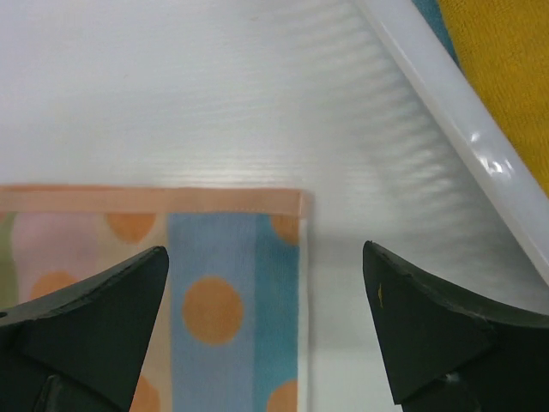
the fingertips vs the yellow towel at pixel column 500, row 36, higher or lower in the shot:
lower
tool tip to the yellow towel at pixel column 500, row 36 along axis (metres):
0.105
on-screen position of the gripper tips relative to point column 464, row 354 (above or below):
above
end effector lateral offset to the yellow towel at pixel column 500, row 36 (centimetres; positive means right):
12.6
